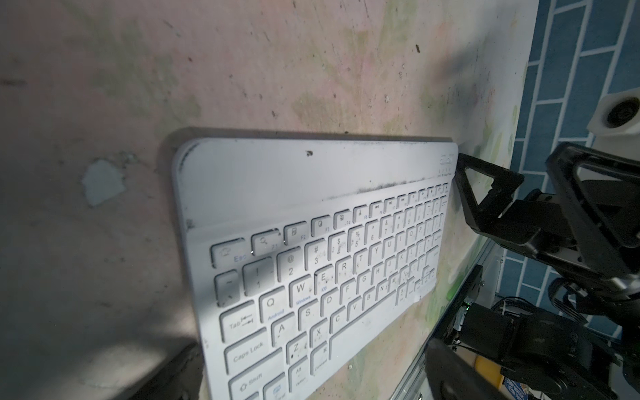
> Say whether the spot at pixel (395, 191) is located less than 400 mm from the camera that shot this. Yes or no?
Yes
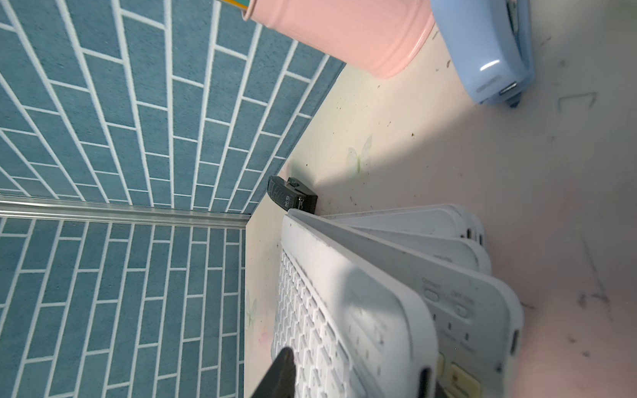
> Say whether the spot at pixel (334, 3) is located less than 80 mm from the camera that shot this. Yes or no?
No
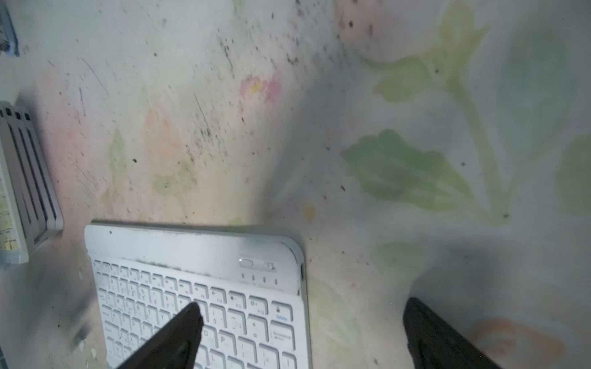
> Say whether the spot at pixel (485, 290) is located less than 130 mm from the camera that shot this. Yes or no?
Yes
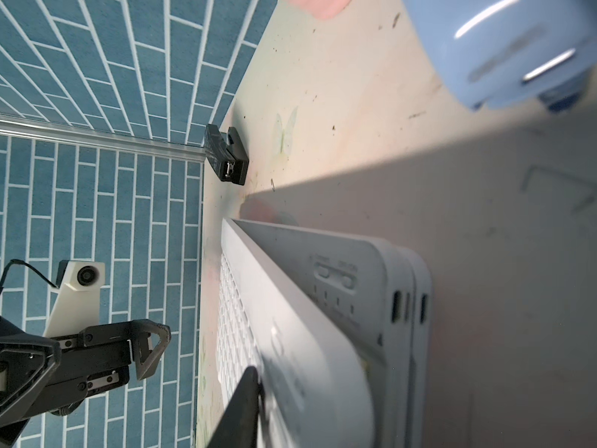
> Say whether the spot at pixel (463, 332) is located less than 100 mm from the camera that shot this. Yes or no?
Yes
